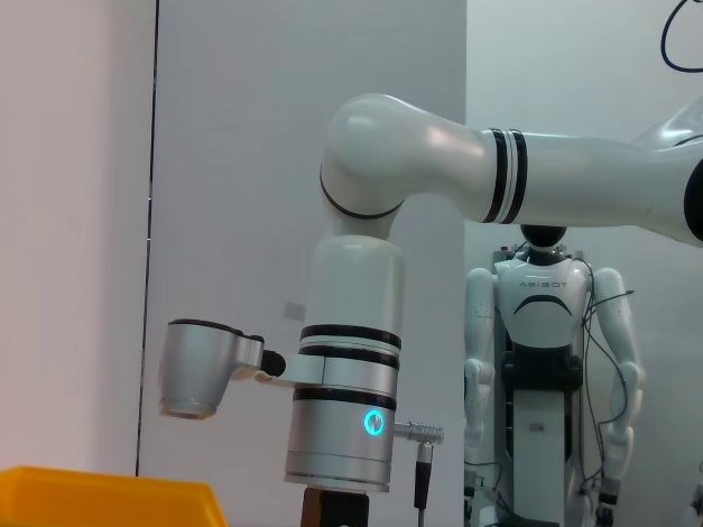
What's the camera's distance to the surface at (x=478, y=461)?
From the lens, the surface at (x=478, y=461) is about 233.2 cm away.
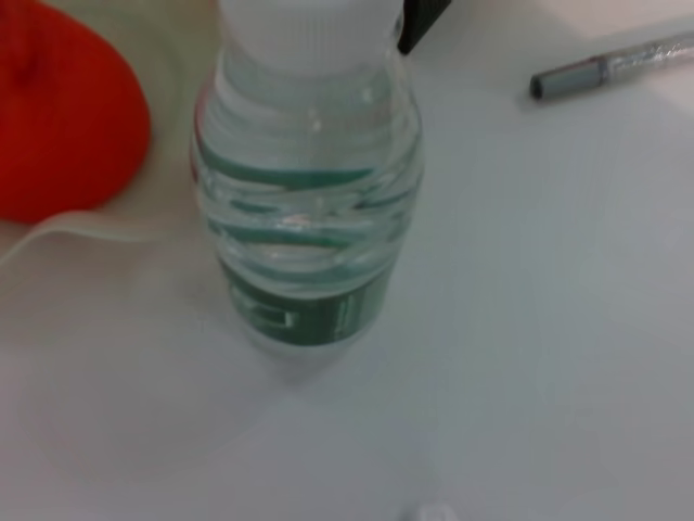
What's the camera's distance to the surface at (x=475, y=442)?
From the lens, the surface at (x=475, y=442) is about 24.8 cm away.
